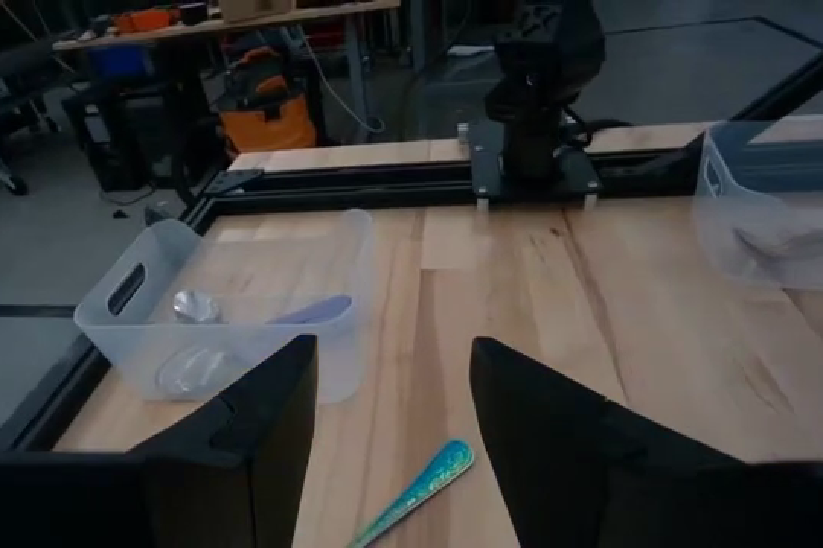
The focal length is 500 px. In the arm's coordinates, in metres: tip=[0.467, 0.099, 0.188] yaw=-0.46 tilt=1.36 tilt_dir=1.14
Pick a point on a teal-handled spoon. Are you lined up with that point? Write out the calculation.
Teal-handled spoon: pixel (451, 461)
Going straight down, the gripper lands: below the image
Offset right in the image ≈ 0.020 m
Offset up in the image ≈ 0.109 m
Image right, in the arm's axes = (cos(yaw), sin(yaw)) = (cos(-0.46), sin(-0.46)) = (0.896, -0.444)
Image up, in the arm's axes = (-sin(yaw), cos(yaw)) = (0.444, 0.896)
Move = offset right × image right + offset up × image up = 0.020 × (0.896, -0.444) + 0.109 × (0.444, 0.896) = (0.066, 0.089) m
Target = tip + move = (0.467, 0.099) + (0.066, 0.089) = (0.533, 0.188) m
Distance to move = √(0.066² + 0.089²) = 0.111 m
Lined up (within 0.02 m)? 0.111 ≥ 0.02, so no
